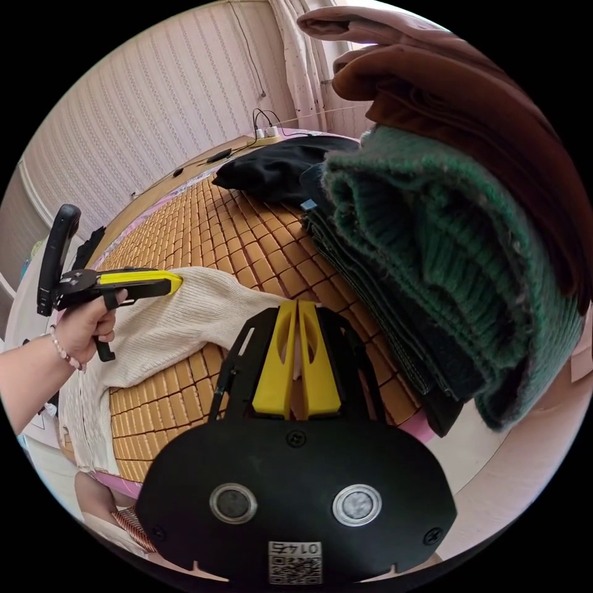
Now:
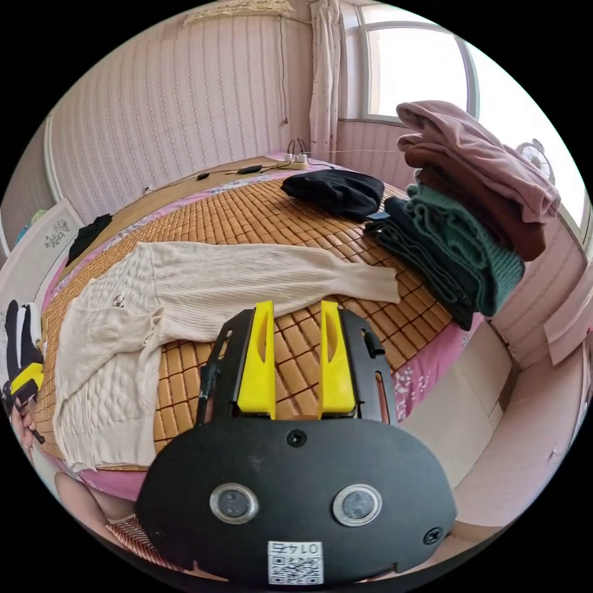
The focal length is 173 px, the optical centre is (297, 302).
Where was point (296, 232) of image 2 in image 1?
[213, 246]
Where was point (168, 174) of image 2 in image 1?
[153, 174]
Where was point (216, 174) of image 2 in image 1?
[190, 167]
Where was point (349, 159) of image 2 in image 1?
[341, 120]
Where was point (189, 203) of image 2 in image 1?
[152, 213]
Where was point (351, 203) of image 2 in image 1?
[292, 184]
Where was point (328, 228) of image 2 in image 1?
[253, 231]
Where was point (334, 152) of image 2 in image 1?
[323, 117]
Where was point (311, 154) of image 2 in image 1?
[297, 123]
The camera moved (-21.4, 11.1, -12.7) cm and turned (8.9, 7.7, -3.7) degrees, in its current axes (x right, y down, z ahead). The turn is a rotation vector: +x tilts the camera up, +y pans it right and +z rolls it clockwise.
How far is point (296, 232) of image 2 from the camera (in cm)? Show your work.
Same point in image 1: (213, 246)
Lens distortion: too large to triangulate
Depth ≈ 45.2 cm
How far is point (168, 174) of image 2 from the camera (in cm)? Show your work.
Same point in image 1: (153, 174)
Lens distortion: too large to triangulate
Depth ≈ 123.0 cm
